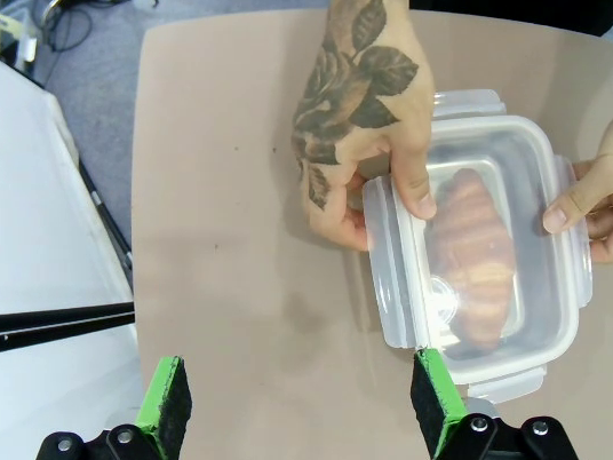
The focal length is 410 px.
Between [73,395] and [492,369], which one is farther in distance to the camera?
[73,395]

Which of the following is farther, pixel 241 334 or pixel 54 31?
pixel 54 31

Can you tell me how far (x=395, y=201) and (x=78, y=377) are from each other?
0.762 meters

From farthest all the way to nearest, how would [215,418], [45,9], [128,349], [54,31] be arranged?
[54,31], [45,9], [128,349], [215,418]

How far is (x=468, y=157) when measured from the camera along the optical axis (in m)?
0.321

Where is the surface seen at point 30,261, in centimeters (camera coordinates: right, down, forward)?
(-62.7, 6.3, 79.8)

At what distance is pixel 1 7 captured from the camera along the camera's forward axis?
117.9cm

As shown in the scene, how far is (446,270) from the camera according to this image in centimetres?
30.1

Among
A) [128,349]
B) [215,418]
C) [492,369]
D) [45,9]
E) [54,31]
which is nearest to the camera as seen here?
[492,369]

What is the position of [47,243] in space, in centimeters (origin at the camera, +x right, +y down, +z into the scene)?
(-64.9, 2.5, 90.3)

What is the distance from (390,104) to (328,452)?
0.287 m

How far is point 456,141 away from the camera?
30.3cm

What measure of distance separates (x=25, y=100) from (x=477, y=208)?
1.361 m

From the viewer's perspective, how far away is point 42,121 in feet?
3.799

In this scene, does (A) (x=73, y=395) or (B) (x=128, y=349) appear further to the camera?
(B) (x=128, y=349)

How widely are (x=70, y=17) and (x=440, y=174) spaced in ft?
5.460

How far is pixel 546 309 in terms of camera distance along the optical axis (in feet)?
0.959

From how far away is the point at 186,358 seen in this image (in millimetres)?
338

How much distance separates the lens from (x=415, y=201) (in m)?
0.259

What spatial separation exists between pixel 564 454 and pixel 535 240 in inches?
10.10

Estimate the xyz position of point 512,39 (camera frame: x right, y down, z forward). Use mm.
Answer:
(209, -198, 359)

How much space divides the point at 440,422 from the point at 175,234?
0.292 meters

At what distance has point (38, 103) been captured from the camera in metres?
1.173
